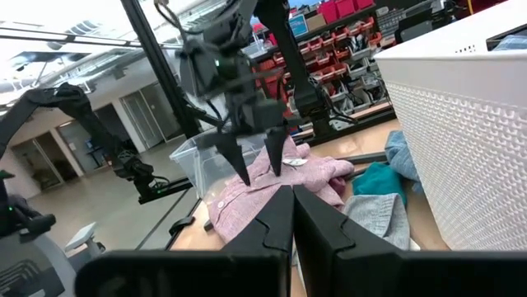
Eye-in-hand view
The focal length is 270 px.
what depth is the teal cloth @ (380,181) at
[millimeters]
about 418mm
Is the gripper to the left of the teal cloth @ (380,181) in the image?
yes
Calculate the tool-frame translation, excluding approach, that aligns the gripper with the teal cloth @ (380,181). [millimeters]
right by 173mm; down by 138mm
